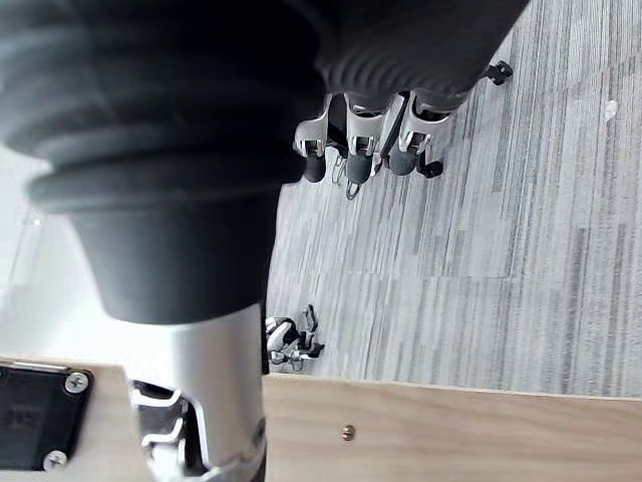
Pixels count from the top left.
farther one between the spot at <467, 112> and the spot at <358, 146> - The spot at <467, 112>.
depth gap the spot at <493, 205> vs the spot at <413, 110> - 74 cm.
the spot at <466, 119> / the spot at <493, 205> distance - 35 cm.
